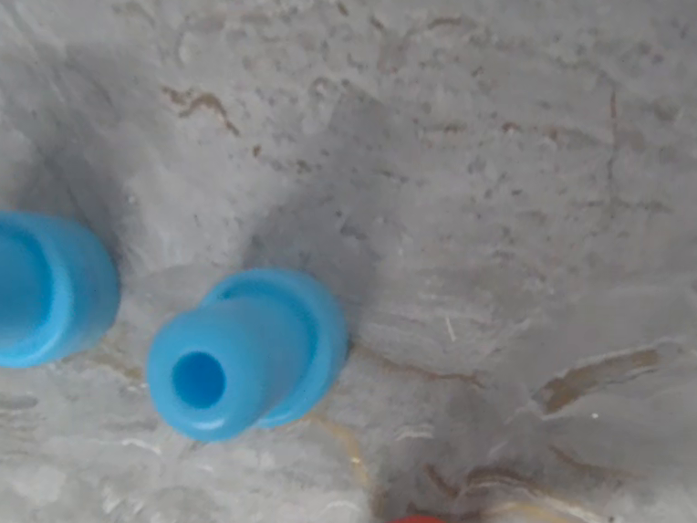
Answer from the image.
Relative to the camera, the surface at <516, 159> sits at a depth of 4.5 in.
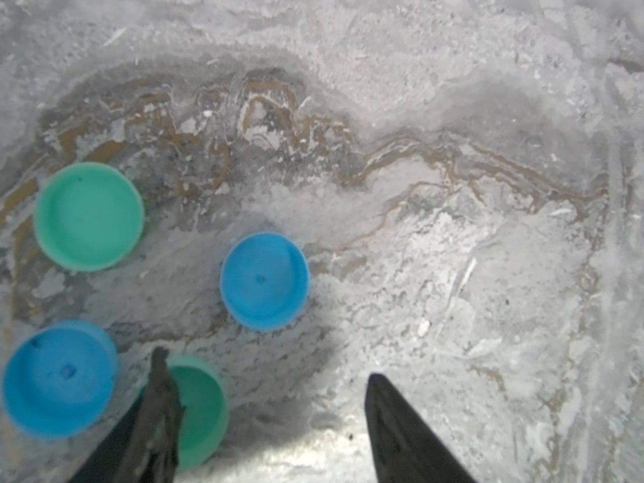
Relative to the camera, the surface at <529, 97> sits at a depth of 5.5 in.
